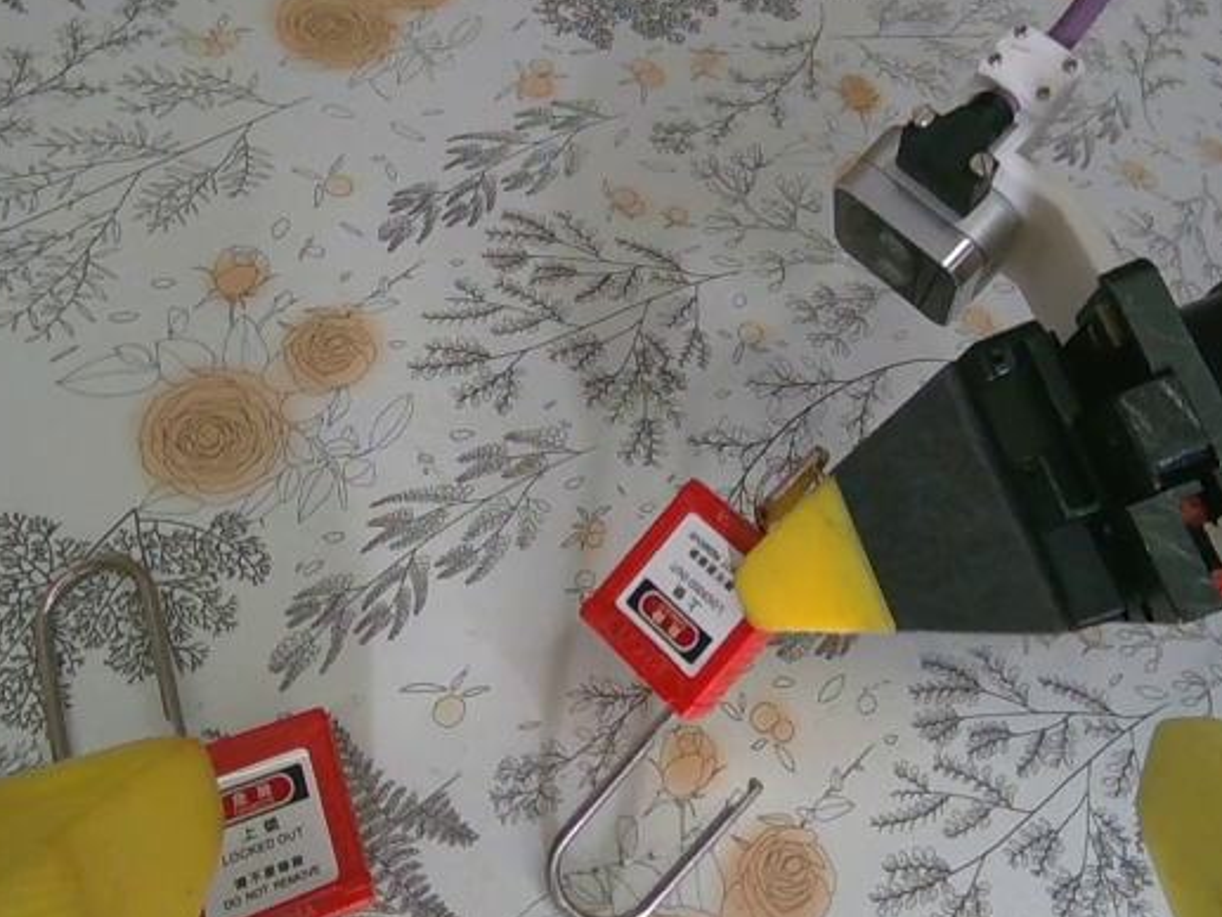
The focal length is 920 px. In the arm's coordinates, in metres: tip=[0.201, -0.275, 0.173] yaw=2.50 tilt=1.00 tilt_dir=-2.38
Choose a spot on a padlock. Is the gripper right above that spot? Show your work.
Padlock: pixel (291, 873)
Going straight down, the gripper lands at: (520, 889)
Offset right in the picture ≈ -0.051 m
Offset up in the picture ≈ 0.000 m
Picture right, in the arm's axes = (cos(yaw), sin(yaw)) = (cos(2.50), sin(2.50)) = (-0.801, 0.598)
Picture up, in the arm's axes = (-sin(yaw), cos(yaw)) = (-0.598, -0.801)
Move = offset right · picture right + offset up · picture up = -0.051 · (-0.801, 0.598) + 0.000 · (-0.598, -0.801) = (0.041, -0.030) m
Goal = tip + move = (0.201, -0.275) + (0.041, -0.030) = (0.242, -0.305) m
Distance to move = √(0.041² + (-0.030)²) = 0.051 m
Lined up (within 0.02 m)? 0.051 ≥ 0.02, so no
